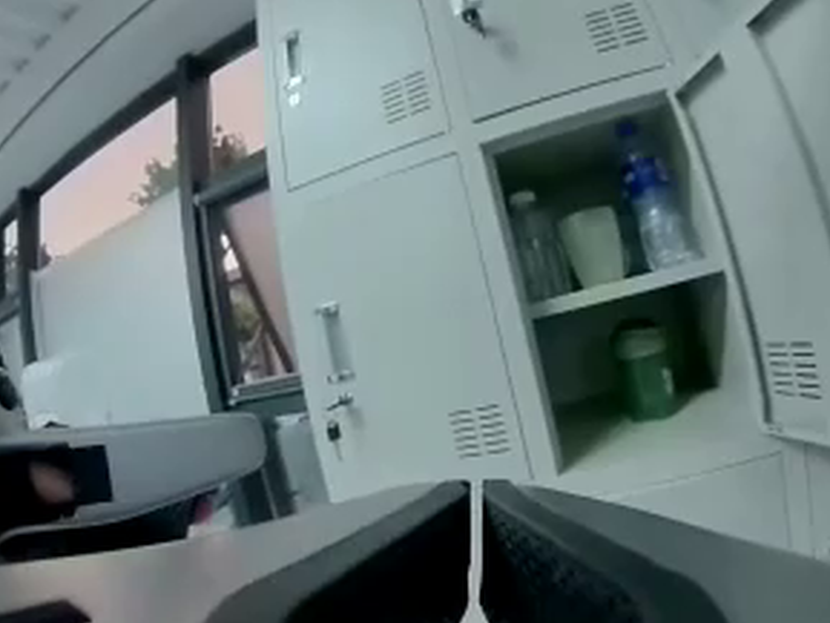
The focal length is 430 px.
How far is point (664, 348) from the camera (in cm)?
60.1
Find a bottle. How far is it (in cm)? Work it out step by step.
Pixel: (538, 251)
Endpoints: (527, 191), (551, 298)
Size in the image = sqrt((551 - 527)^2 + (298 - 191)^2) = 110 px
Actual size: about 17.1 cm
Distance from the camera = focal length * actual size / size in the image = 430 * 17.1 / 110 = 66.8 cm
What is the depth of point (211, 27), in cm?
153.0
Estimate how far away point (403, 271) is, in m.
0.546
